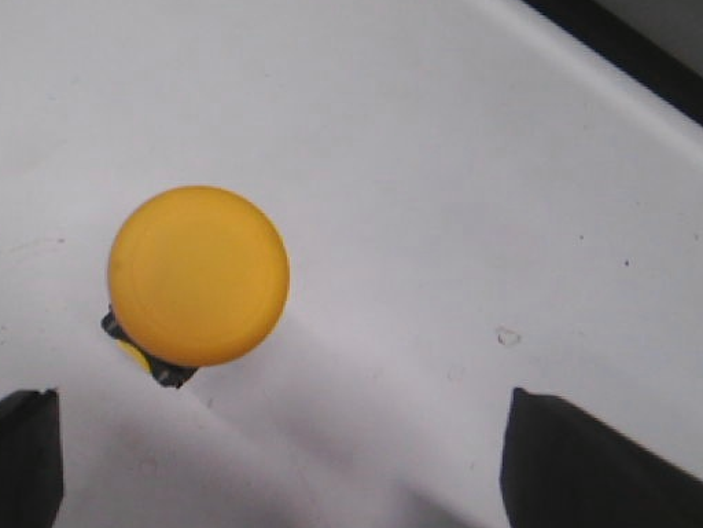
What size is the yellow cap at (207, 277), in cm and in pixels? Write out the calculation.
Physical size ≈ 3.8 cm
Edge pixels: (109, 277), (289, 277)
Size in pixels = 289 − 109 = 180 px
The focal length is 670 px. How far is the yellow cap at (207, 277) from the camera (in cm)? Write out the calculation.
Depth = focal length × physical size ÷ size in pixels = 670 × 3.8 ÷ 180 = 14.1 cm
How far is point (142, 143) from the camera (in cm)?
22.2
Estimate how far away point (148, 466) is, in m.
0.204
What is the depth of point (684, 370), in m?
0.247
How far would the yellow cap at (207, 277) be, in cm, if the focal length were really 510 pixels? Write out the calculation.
Depth = focal length × physical size ÷ size in pixels = 510 × 3.8 ÷ 180 = 10.8 cm
